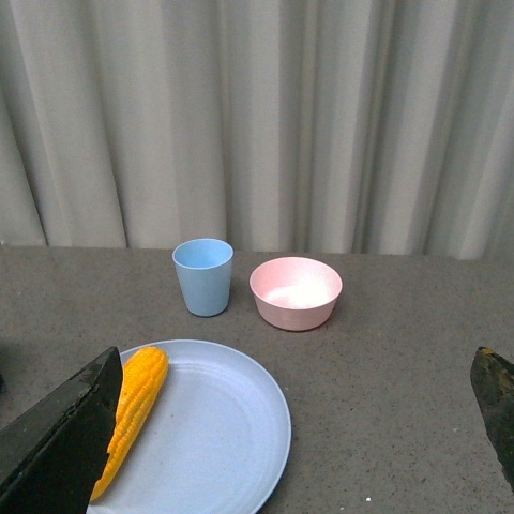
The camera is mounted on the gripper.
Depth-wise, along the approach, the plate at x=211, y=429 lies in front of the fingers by 19.7cm.
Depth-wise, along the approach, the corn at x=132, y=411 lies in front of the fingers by 18.9cm.
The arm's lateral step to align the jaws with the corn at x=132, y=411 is 11.8cm left.
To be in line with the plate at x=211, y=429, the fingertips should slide 4.9cm left.
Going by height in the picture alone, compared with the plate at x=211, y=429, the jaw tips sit higher.
